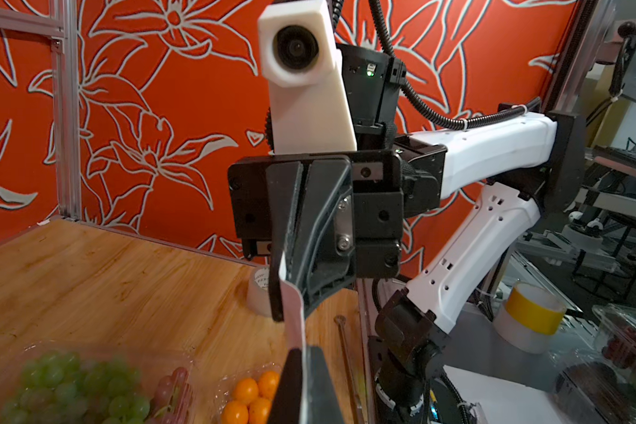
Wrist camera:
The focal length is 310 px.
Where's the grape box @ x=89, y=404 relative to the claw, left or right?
Left
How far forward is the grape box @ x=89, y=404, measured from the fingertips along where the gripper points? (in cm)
12.1 cm
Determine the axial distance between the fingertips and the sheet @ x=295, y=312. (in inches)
0.7 in
